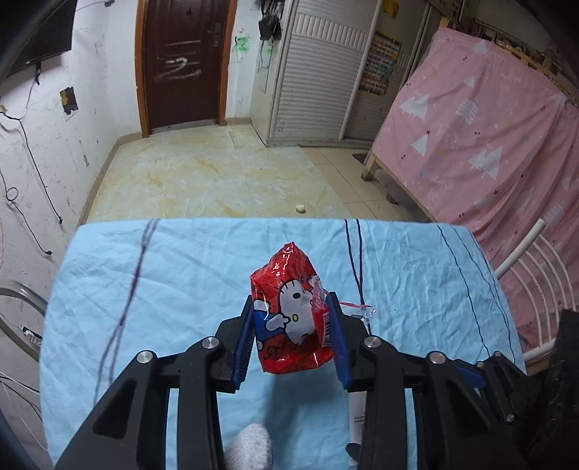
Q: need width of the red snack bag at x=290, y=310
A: 3.5 cm.
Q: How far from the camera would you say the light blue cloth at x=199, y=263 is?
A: 18.0 cm.
